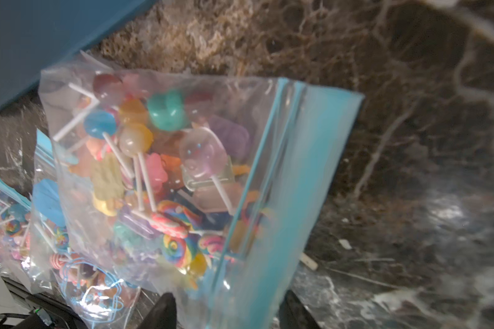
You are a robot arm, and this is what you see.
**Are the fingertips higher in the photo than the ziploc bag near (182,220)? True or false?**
False.

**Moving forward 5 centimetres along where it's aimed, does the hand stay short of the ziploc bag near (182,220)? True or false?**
False.

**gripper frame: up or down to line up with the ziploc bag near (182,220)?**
up

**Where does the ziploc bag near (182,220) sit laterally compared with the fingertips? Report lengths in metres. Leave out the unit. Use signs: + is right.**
-0.023

